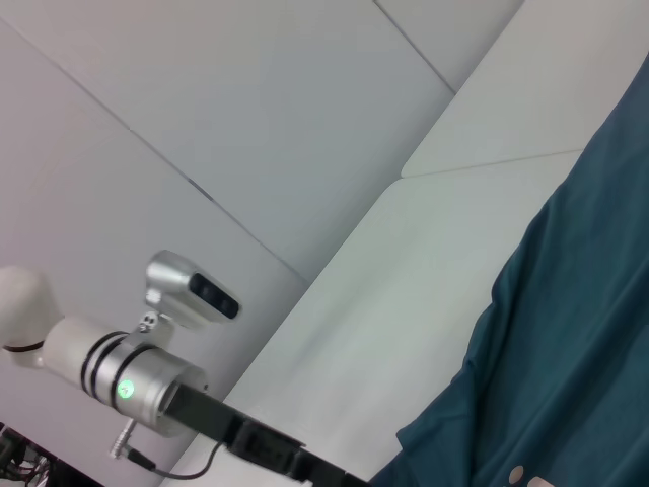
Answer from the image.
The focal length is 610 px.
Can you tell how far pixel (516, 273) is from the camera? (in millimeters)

517 mm

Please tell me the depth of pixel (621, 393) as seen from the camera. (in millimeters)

376 mm

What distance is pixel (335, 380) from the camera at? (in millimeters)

657 mm

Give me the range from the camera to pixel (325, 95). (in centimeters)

93.3 cm

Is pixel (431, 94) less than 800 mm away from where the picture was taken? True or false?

False

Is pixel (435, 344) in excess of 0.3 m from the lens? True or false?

True

